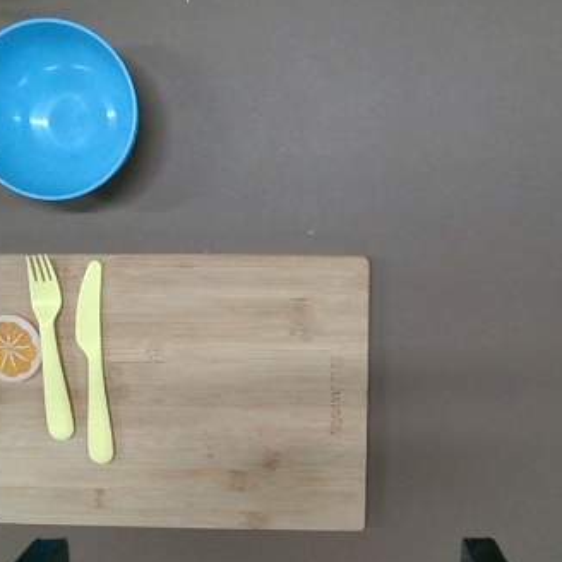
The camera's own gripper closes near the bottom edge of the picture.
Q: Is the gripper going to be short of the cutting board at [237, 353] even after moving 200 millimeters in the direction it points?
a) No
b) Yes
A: b
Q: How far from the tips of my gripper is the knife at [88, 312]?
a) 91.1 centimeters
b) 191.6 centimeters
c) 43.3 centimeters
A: c
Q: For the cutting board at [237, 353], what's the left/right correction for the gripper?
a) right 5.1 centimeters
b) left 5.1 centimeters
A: b
